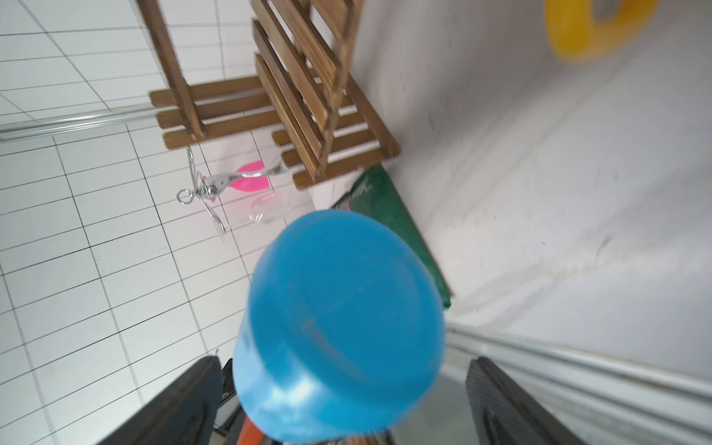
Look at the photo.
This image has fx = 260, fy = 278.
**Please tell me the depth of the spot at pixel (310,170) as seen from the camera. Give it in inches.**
13.2in

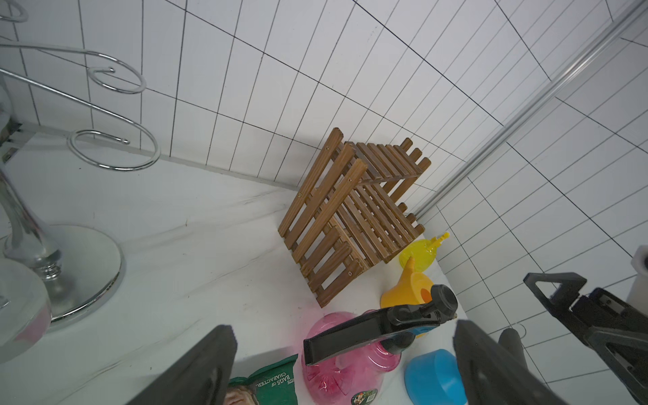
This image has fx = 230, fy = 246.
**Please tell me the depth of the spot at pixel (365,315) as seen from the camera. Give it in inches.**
11.1in

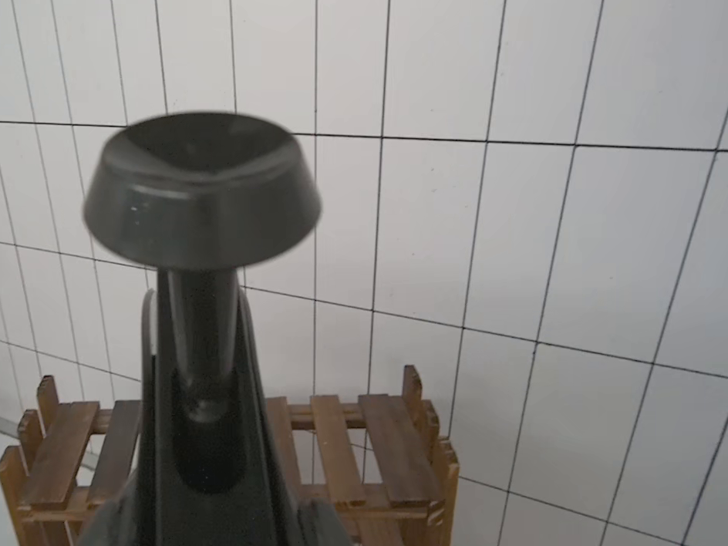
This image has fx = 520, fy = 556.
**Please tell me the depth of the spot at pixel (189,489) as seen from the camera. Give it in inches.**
3.1in

